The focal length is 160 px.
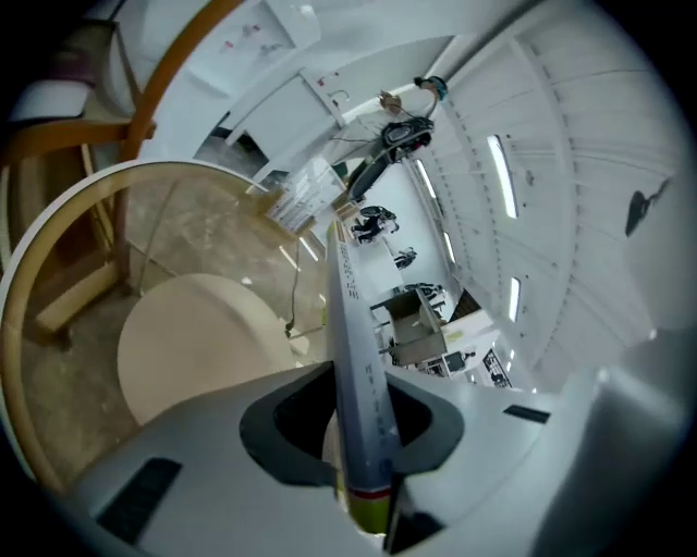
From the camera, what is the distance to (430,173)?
4126mm

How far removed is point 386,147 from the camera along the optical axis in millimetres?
943

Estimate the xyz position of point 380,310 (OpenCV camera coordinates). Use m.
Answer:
(0.568, 0.505, 2.781)

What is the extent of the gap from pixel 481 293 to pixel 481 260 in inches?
55.93

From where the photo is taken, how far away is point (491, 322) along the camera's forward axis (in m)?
4.113

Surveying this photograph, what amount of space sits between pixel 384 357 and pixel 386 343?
1.034ft

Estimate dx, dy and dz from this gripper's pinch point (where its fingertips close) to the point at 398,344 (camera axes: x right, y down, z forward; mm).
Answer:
(565, 666, 1648)

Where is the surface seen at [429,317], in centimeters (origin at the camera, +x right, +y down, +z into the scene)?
(91.4, 39.8, 169.6)

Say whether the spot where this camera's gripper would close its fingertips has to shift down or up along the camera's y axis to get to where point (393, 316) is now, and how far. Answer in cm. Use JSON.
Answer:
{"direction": "down", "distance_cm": 46.5}

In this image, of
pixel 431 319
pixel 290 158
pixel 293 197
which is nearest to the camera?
pixel 293 197

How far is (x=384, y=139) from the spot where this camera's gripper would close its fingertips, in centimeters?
132.4

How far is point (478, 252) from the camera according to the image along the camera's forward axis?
154.65 inches

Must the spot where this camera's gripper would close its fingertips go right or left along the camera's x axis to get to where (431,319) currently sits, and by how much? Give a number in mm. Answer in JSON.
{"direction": "right", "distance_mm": 911}

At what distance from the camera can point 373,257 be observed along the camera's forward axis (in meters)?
3.473

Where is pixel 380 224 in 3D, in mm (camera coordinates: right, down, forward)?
(778, -1361, 3725)

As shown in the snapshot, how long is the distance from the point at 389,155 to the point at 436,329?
5.442ft

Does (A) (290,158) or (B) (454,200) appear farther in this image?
(B) (454,200)

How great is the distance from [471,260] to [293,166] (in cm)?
560.3

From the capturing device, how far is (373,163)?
1003 mm

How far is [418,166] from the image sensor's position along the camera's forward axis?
4141 millimetres

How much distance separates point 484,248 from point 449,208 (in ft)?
5.441

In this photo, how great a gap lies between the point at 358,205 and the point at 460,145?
2428mm

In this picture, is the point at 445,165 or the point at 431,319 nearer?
the point at 431,319

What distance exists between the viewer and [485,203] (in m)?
2.639

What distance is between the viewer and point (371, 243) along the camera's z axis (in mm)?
4103

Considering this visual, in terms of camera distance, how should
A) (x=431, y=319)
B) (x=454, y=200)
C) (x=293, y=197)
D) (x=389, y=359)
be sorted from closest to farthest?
(x=293, y=197), (x=431, y=319), (x=389, y=359), (x=454, y=200)

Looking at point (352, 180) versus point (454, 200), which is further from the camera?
point (454, 200)
